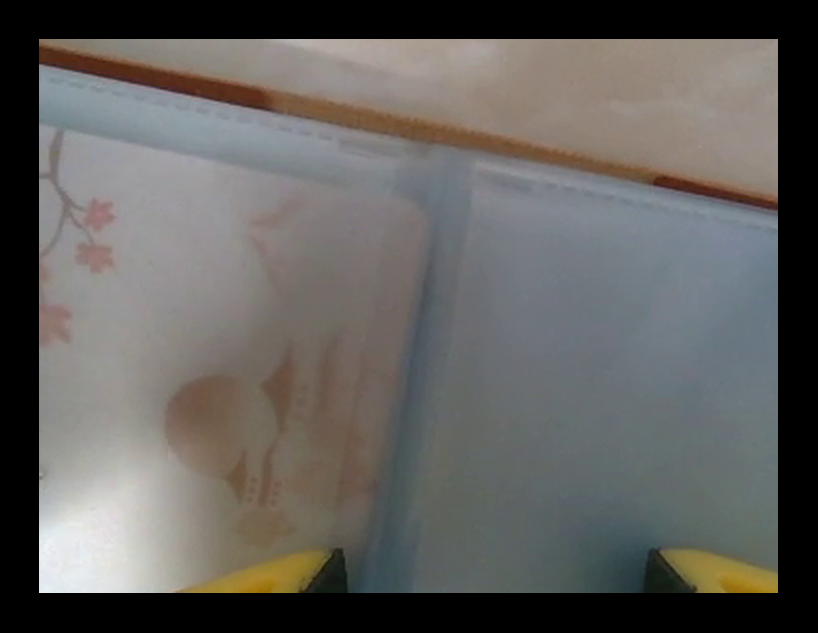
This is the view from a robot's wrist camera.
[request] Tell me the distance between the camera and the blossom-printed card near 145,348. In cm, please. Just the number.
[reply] 9.0
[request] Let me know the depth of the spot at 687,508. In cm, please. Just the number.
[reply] 8.5
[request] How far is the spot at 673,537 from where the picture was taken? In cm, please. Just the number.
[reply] 8.6
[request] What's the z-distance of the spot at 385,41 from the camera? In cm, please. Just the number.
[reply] 8.7
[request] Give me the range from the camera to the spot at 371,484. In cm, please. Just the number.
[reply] 8.9
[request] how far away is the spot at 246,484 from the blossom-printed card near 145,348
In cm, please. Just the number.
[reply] 1.9
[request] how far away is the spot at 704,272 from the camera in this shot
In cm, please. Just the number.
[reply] 8.1
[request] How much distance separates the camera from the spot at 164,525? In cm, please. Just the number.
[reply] 9.3
